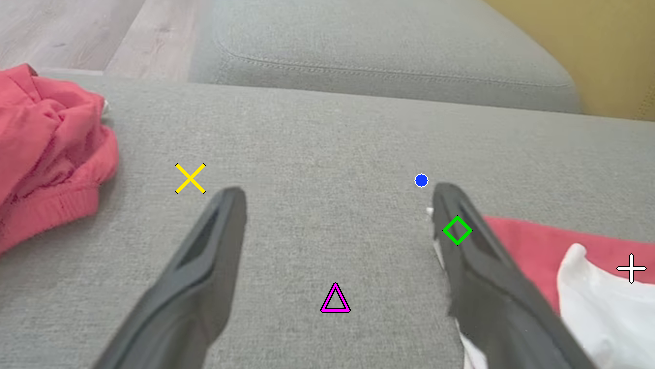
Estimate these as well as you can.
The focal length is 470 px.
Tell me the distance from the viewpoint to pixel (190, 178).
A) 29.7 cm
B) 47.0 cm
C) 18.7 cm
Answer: A
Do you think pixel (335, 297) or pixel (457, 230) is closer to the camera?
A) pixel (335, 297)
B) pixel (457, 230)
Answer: B
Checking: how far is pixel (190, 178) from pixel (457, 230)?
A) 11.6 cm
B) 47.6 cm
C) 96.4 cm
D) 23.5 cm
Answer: D
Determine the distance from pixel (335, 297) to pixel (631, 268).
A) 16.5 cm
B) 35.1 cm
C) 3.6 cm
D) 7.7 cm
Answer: A
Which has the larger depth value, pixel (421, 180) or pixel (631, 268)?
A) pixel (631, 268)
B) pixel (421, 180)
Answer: B
